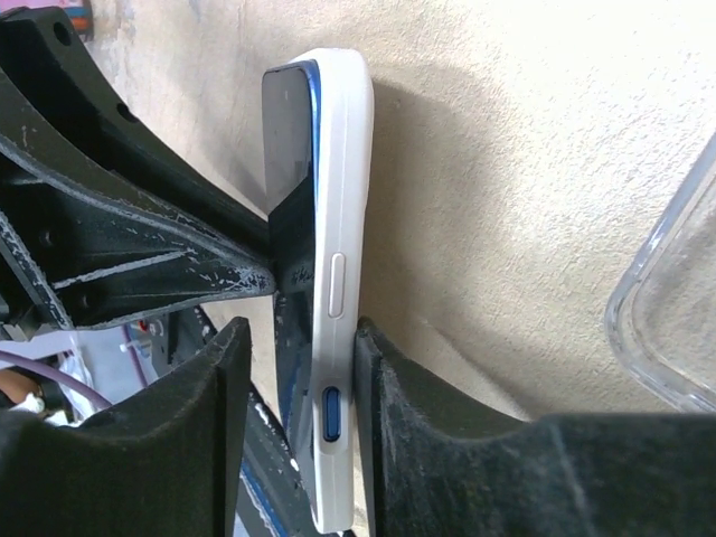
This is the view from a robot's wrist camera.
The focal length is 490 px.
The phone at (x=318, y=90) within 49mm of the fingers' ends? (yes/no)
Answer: No
